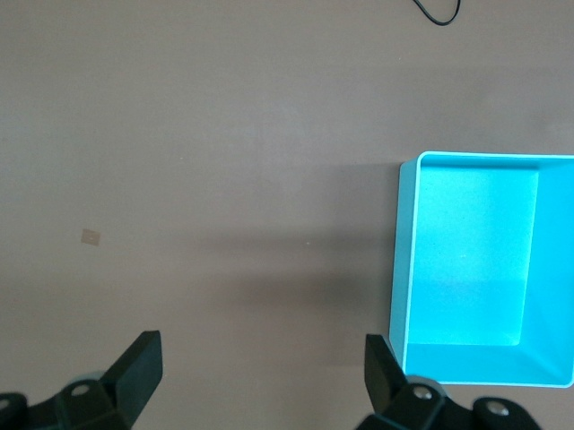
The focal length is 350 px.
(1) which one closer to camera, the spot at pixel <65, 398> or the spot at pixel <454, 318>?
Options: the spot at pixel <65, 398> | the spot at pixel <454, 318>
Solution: the spot at pixel <65, 398>
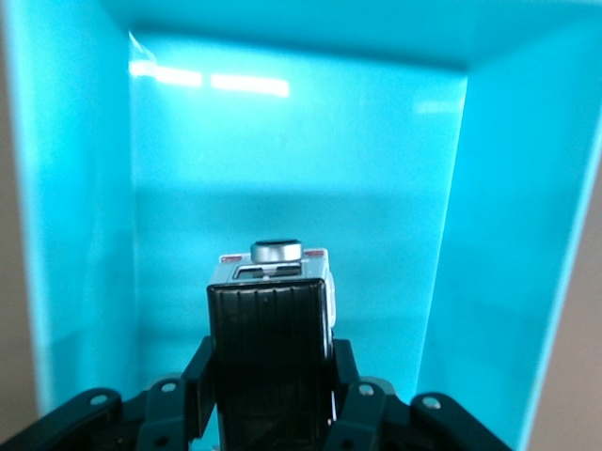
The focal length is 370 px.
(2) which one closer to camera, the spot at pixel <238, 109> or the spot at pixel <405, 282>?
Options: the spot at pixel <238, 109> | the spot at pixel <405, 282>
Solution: the spot at pixel <238, 109>
